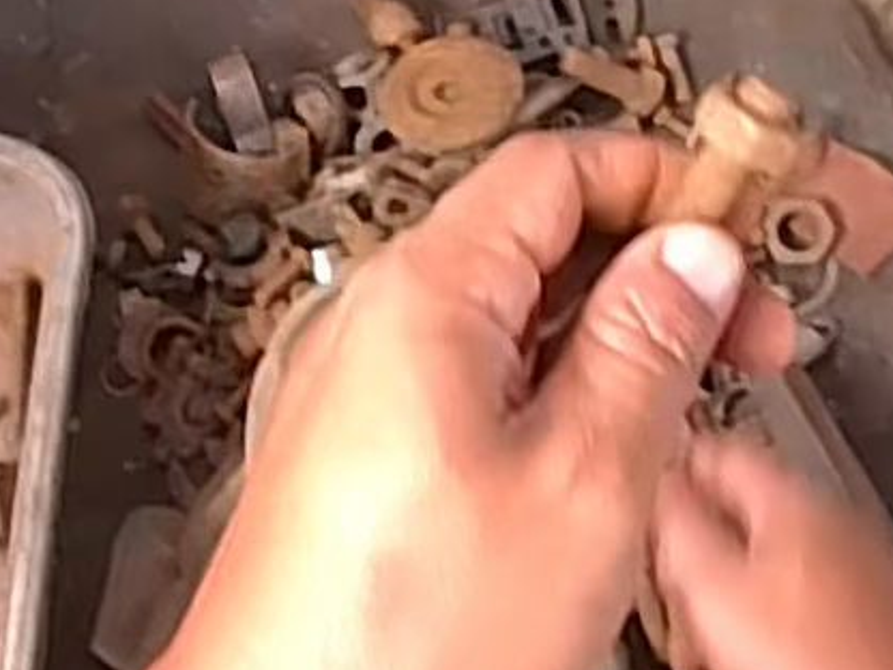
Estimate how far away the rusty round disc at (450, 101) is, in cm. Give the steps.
Edge pixels: (375, 94), (525, 94)
Physical size ≈ 7.5 cm
Size in pixels = 525 - 375 = 150 px
Focal length ≈ 1480 px
Distance = focal length * physical size / size in pixels = 1480 * 7.5 / 150 = 74.0 cm
